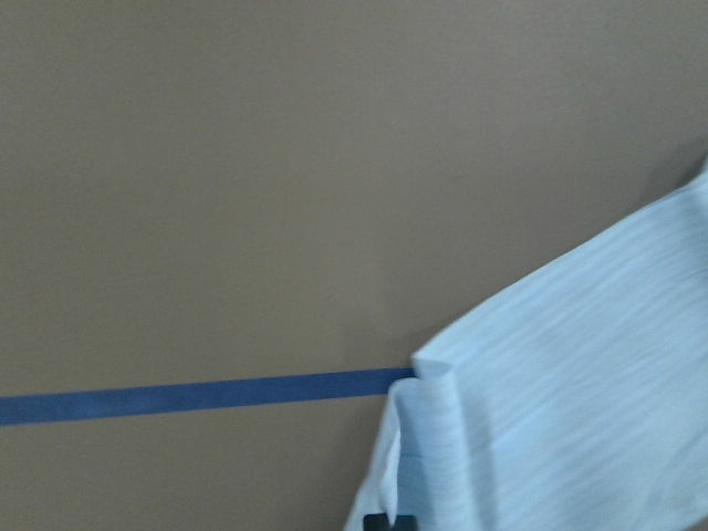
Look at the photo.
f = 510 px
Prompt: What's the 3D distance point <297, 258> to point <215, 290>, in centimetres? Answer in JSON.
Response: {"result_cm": 3.3}

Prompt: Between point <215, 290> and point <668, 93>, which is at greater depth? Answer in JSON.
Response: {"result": "point <668, 93>"}

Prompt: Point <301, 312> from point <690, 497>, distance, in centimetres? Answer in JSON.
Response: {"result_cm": 18.3}

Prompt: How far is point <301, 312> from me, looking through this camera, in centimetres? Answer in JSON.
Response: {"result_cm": 20.0}

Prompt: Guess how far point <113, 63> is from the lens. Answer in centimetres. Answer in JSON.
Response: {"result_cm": 19.5}

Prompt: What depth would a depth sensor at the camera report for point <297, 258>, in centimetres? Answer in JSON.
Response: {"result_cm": 20.1}

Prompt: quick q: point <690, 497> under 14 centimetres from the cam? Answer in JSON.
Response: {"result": false}

